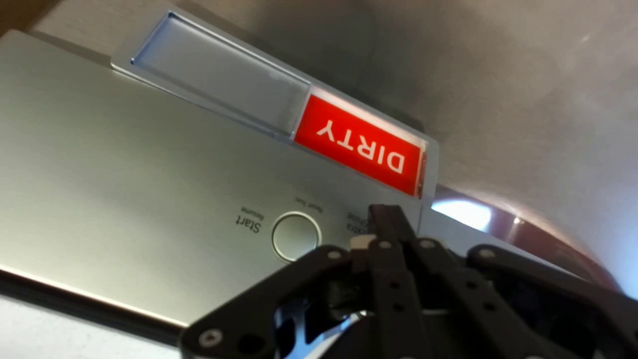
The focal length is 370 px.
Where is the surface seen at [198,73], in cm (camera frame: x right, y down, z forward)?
(-6.1, -5.4, 18.1)

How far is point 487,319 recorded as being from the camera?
84 mm

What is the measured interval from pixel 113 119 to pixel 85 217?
4.3 centimetres

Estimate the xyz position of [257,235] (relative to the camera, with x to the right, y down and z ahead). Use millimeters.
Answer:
(-28, 23, 159)

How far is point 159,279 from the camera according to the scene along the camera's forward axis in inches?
5.67

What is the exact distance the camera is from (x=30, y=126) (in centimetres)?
14.6

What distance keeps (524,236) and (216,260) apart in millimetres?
193

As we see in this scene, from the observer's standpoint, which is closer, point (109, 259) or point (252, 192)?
point (109, 259)

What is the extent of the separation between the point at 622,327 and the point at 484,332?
3.9cm

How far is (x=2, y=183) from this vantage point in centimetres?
13.7

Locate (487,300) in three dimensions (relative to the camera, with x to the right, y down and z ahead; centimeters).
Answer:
(4.2, 3.0, 9.1)

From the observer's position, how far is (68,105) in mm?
153

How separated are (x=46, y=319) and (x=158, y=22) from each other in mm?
141

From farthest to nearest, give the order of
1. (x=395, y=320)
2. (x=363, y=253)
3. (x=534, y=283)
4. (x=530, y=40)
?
(x=530, y=40)
(x=363, y=253)
(x=534, y=283)
(x=395, y=320)

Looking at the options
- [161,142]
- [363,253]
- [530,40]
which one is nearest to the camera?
[363,253]

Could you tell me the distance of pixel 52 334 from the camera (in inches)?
5.01

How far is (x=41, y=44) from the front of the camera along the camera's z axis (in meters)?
0.159

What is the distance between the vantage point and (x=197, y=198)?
0.156 meters

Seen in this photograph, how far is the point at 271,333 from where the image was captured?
8.9cm

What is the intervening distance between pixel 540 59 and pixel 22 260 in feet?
1.310

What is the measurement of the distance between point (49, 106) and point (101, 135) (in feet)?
0.077

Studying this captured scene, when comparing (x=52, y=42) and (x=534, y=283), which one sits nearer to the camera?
(x=534, y=283)

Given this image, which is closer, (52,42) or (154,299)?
(154,299)
